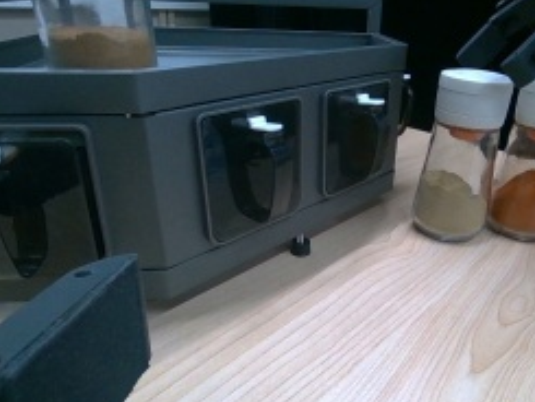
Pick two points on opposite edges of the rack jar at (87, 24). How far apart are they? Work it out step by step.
Actual size ≈ 6.1 cm
Edge pixels: (38, 24), (151, 24)
Size in the image = 151 − 38 = 113 px
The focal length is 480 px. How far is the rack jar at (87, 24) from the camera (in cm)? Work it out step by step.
Distance from the camera = focal length × actual size ÷ size in the image = 480 × 6.1 ÷ 113 = 25.9 cm
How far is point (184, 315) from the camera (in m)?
0.33
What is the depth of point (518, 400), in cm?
27.0
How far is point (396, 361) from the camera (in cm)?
29.6
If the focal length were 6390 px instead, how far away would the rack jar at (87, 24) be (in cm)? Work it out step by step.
Distance from the camera = focal length × actual size ÷ size in the image = 6390 × 6.1 ÷ 113 = 344.9 cm
